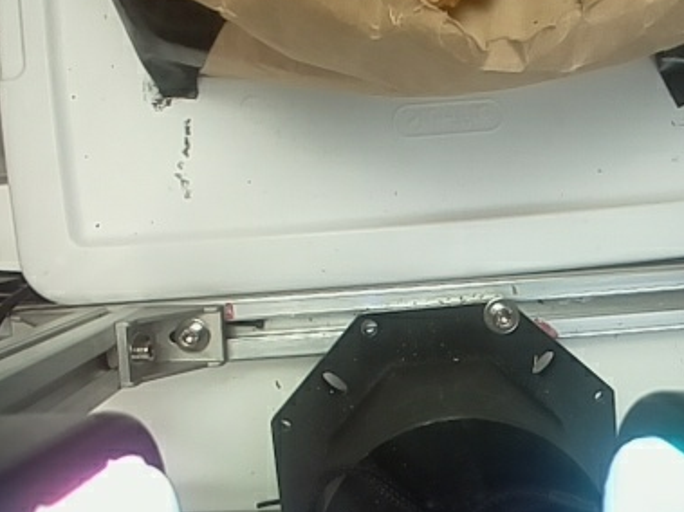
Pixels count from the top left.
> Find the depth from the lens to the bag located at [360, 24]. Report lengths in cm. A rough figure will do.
15 centimeters
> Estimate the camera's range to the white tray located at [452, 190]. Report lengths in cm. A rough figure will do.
28 centimeters
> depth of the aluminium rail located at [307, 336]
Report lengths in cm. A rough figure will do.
30 centimeters
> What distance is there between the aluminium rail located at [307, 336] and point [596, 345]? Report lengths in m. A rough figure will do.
0.14 meters
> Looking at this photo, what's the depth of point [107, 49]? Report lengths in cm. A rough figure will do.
29 centimeters
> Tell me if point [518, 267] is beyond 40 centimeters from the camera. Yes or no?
No
